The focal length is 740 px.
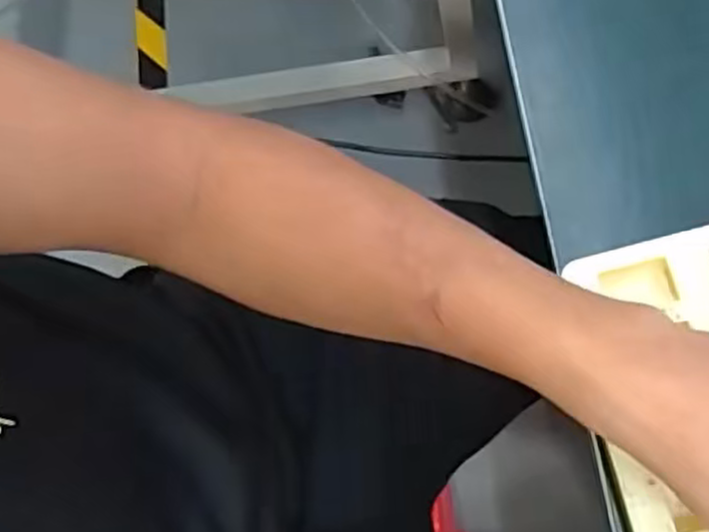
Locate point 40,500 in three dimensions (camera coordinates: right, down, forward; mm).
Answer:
(-103, 78, 285)

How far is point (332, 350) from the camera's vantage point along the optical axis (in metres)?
0.55

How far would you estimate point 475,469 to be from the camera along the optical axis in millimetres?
1059

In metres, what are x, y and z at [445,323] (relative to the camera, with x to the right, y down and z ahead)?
(0.036, 0.022, 0.288)

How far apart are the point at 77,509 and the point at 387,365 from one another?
0.902ft

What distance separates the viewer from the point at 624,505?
31.2 cm

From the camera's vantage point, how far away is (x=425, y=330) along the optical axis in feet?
0.99

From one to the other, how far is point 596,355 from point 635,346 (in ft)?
0.05

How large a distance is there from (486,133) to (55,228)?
0.93 meters

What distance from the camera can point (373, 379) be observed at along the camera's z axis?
54.7 cm

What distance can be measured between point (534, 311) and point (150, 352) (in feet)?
0.74

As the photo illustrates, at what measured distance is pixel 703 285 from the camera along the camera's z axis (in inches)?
12.83

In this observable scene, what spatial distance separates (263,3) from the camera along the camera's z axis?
1477 millimetres

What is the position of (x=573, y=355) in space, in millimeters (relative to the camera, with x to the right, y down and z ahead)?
(79, 33, 262)

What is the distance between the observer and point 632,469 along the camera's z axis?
314 mm

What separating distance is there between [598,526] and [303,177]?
2.765 ft

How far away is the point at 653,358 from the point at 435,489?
0.31 m

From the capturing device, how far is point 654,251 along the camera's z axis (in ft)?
1.10
